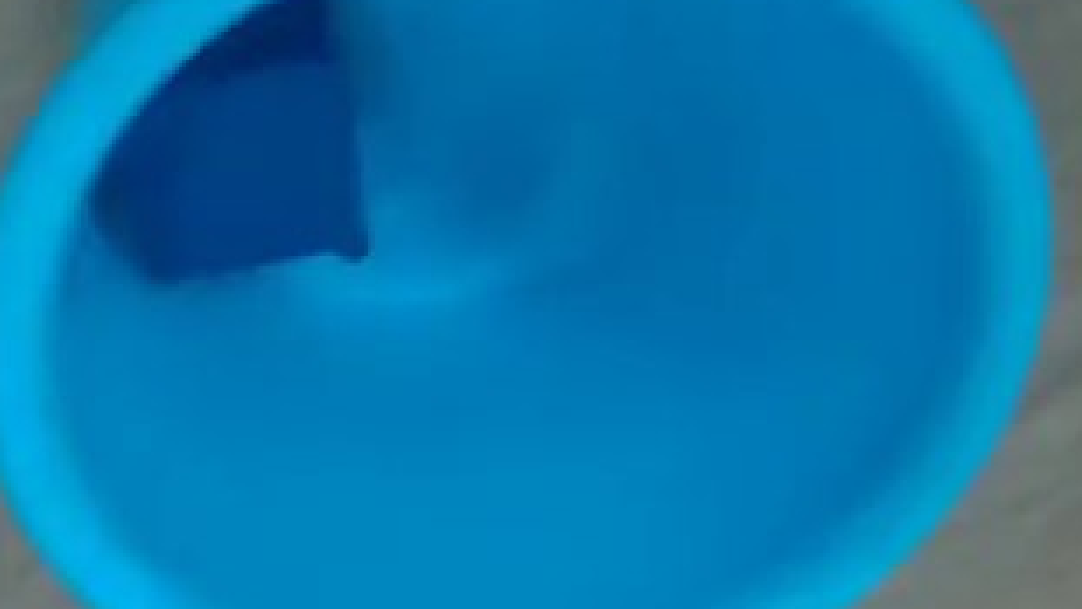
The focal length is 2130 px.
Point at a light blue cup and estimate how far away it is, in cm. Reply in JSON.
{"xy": [681, 334], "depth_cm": 25.2}
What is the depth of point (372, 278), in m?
0.275
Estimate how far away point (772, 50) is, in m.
0.229
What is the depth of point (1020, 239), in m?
0.196
